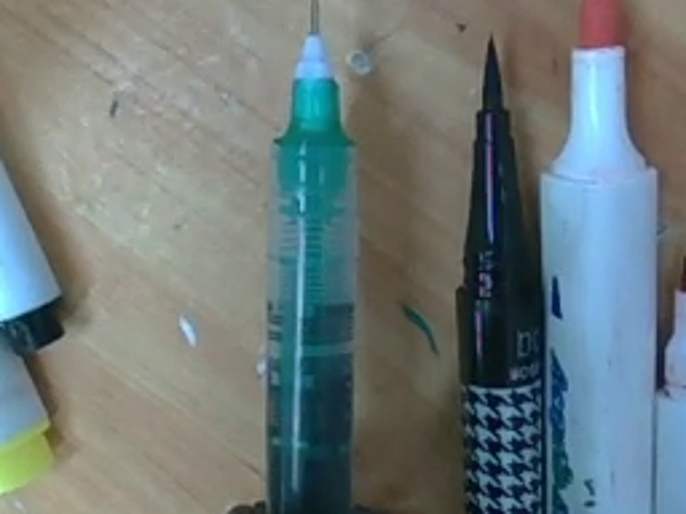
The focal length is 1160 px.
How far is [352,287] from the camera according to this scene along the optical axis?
0.132 m

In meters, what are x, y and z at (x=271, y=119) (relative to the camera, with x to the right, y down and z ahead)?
(-0.008, -0.016, 0.139)

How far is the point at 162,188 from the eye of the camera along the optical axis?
14.4 cm

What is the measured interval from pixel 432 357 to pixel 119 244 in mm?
42

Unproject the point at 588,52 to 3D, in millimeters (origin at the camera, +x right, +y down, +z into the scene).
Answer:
(26, -21, 123)

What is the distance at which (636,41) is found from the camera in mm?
129

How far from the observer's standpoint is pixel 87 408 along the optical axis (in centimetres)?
15.3

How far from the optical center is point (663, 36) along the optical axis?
128mm

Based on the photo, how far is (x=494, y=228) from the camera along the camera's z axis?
0.131 metres

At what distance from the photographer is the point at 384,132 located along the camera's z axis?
0.137 metres

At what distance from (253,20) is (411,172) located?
25 mm

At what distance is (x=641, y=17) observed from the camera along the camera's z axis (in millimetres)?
128

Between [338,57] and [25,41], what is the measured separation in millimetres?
39

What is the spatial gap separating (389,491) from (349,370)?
0.022 m

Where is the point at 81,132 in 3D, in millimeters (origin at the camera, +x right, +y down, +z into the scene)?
(-32, -15, 145)

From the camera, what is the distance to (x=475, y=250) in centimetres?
13.3
